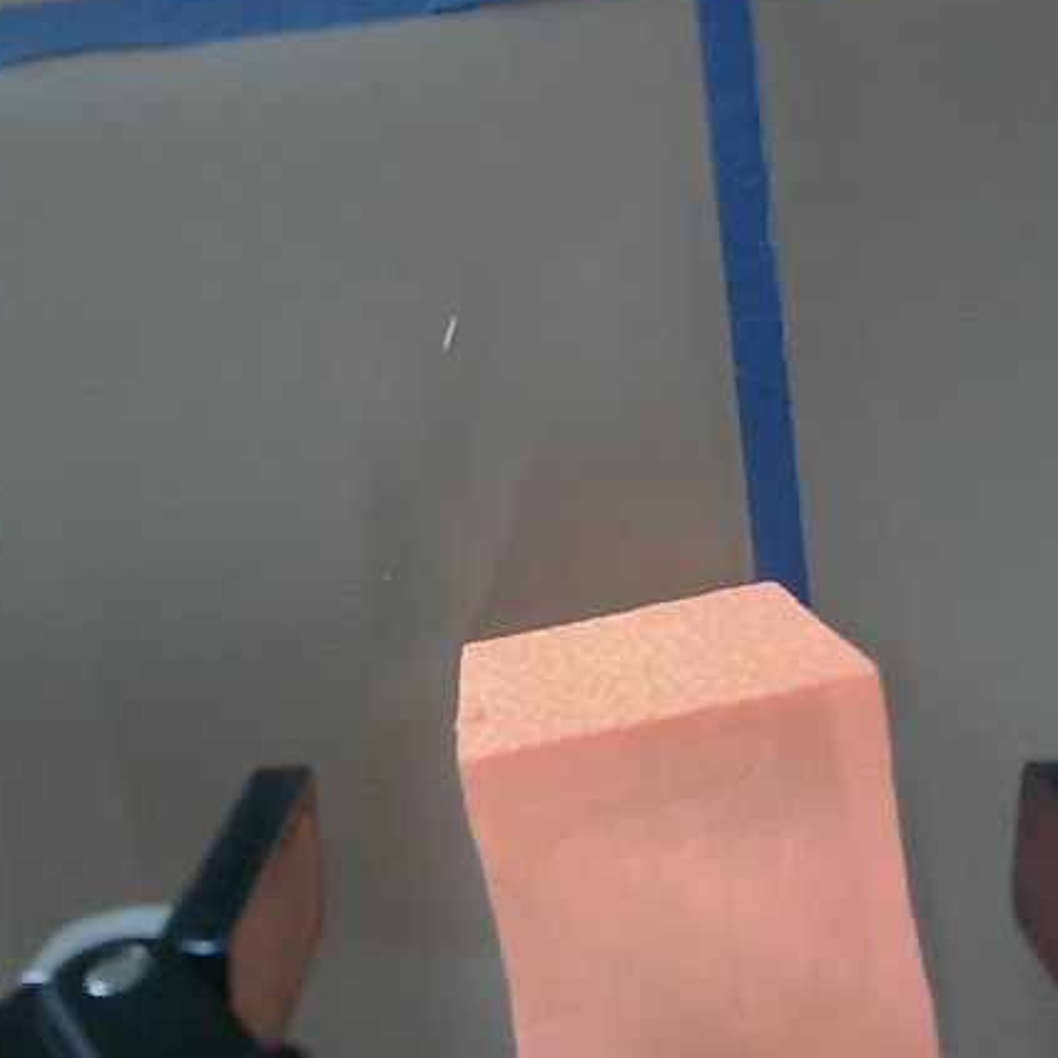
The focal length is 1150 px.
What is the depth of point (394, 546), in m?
0.206
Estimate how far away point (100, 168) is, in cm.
19.4
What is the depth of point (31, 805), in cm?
20.1
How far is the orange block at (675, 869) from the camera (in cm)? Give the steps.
True size ≈ 5.3 cm
Endpoints: (494, 906), (897, 826)
Size in pixels = √((897 - 494)² + (906 - 826)²) = 411 px
Distance from the camera = focal length × true size / size in pixels = 1150 × 5.3 / 411 = 14.8 cm
